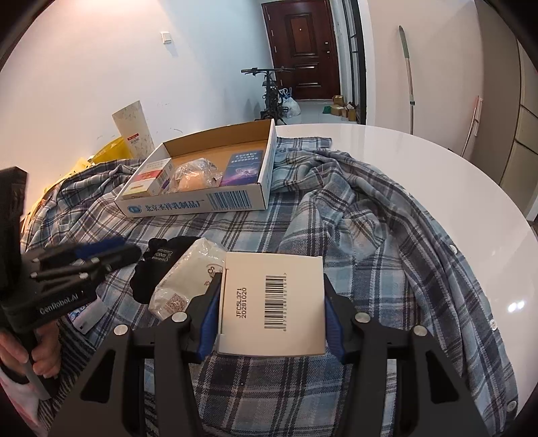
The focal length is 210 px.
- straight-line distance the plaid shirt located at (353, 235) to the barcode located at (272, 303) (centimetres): 12.1
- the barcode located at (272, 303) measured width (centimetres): 1.0
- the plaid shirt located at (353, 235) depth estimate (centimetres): 18.1
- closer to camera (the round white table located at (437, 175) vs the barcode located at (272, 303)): barcode
